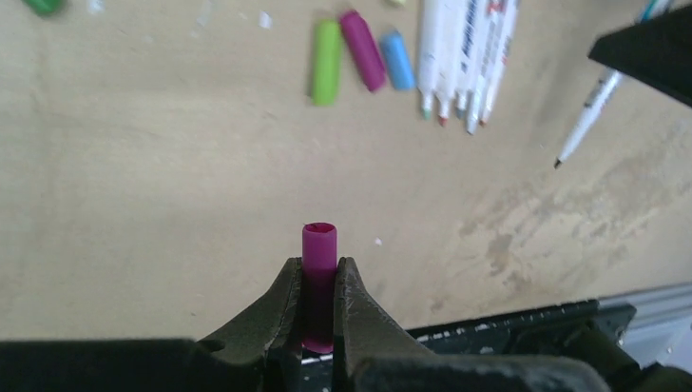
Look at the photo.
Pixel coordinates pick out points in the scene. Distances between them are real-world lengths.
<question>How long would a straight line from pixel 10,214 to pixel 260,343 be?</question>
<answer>7.5 in</answer>
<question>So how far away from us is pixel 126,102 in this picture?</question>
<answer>7.5 in</answer>
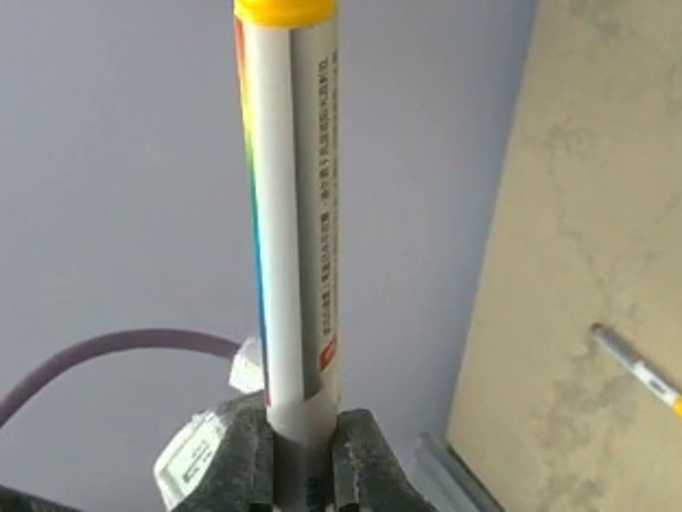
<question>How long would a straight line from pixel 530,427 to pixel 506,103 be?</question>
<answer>10.7 in</answer>
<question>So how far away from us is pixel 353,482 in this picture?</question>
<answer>4.2 in</answer>
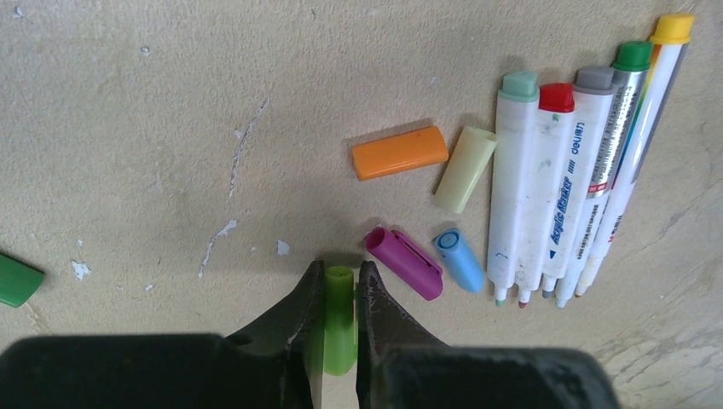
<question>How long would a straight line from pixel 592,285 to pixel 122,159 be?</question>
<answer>8.7 in</answer>
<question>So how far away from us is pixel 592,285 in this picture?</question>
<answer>7.7 in</answer>
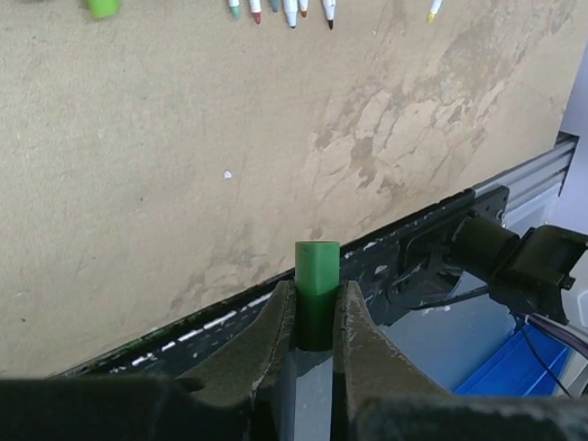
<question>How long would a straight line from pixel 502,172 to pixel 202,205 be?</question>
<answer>16.2 in</answer>
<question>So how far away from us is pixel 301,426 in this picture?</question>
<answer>19.2 in</answer>
